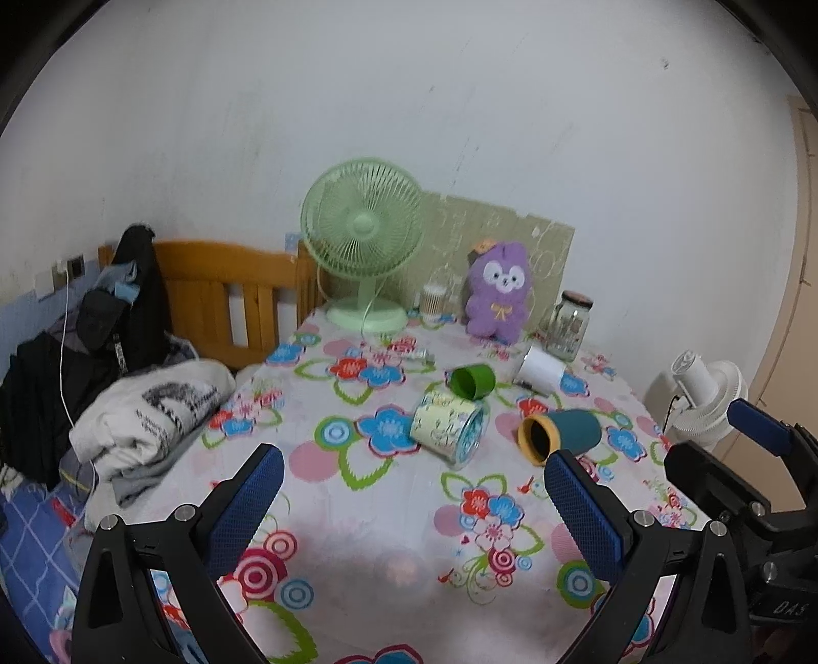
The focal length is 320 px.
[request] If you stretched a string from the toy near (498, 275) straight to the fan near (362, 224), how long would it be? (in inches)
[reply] 12.2 inches
